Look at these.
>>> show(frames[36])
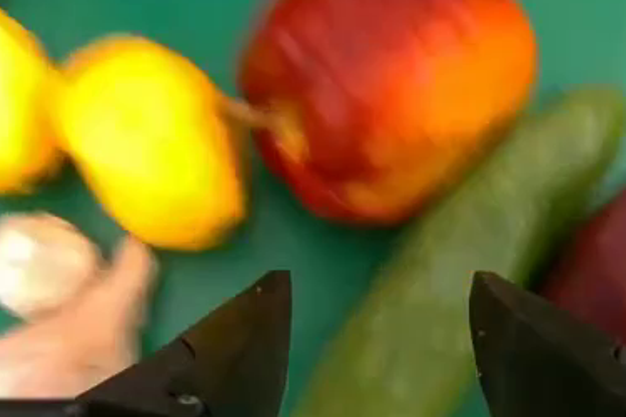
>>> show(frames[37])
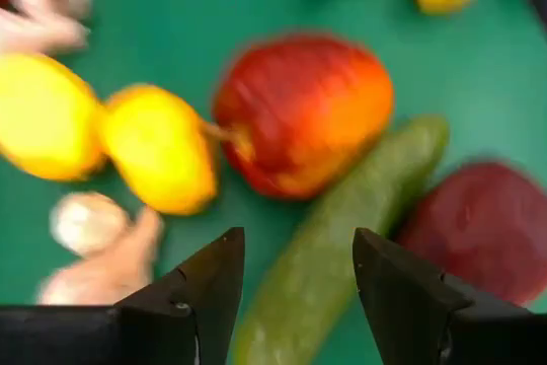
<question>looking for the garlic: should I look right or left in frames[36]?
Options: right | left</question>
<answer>left</answer>
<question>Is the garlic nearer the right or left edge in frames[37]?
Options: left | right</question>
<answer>left</answer>
